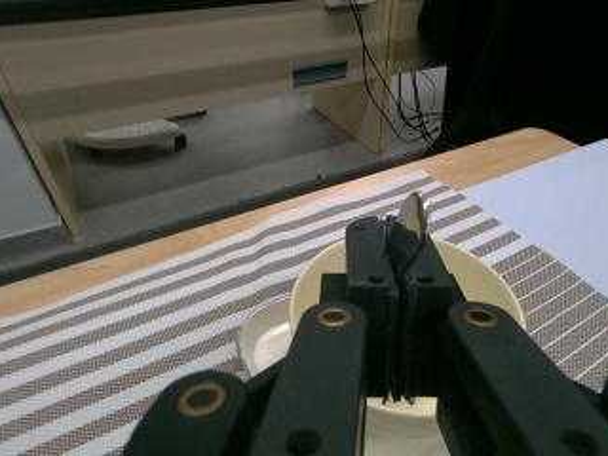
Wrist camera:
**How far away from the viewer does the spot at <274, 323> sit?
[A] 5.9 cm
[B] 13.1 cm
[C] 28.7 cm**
C

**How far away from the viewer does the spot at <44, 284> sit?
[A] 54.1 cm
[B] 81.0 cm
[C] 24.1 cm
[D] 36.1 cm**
D

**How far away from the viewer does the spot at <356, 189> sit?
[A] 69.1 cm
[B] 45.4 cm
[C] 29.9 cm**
B

